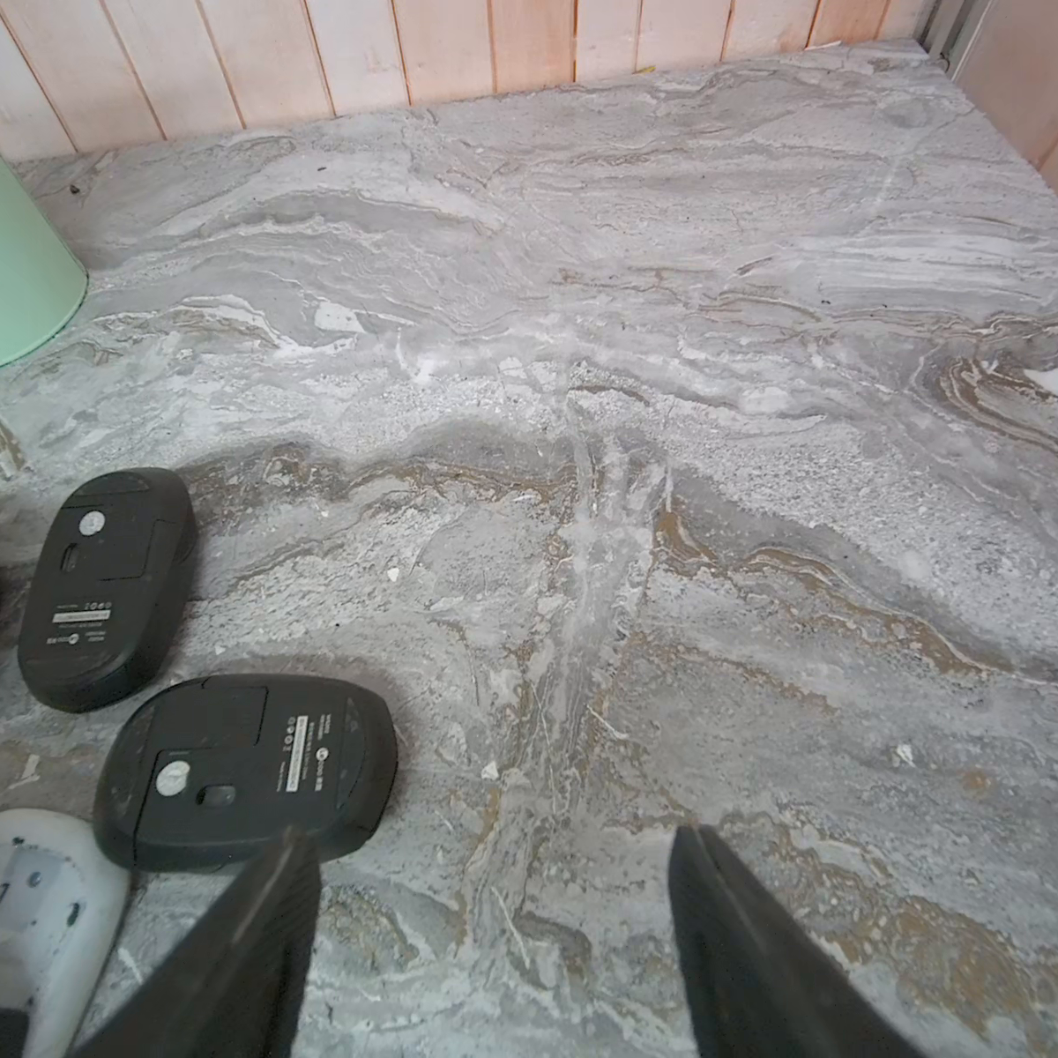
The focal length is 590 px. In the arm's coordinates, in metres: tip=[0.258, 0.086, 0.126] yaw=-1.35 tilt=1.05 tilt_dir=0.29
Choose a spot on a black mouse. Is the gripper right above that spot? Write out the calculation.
Black mouse: pixel (245, 764)
Going straight down, the gripper lands at: (544, 900)
Error right in the picture ~ -0.095 m
Error up in the picture ~ 0.035 m
Picture right, in the arm's axes = (cos(yaw), sin(yaw)) = (cos(-1.35), sin(-1.35)) = (0.219, -0.976)
Picture up, in the arm's axes = (-sin(yaw), cos(yaw)) = (0.976, 0.219)
Move = error right * picture right + error up * picture up = -0.095 * (0.219, -0.976) + 0.035 * (0.976, 0.219) = (0.013, 0.100) m
Target = tip + move = (0.258, 0.086) + (0.013, 0.100) = (0.271, 0.186) m
Length of the move = sqrt(0.013**2 + 0.100**2) = 0.101 m
Lined up (within 0.02 m)? 0.101 >= 0.02, so no
